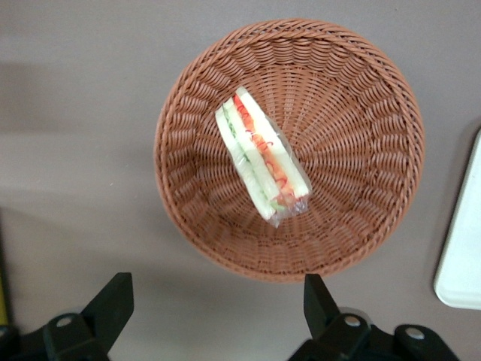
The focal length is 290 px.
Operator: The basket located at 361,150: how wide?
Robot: About 28.8 centimeters, judging by the image.
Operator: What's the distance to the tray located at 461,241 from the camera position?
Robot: 38.8 centimeters or so.
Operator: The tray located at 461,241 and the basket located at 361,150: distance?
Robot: Somewhere around 19.4 centimeters.
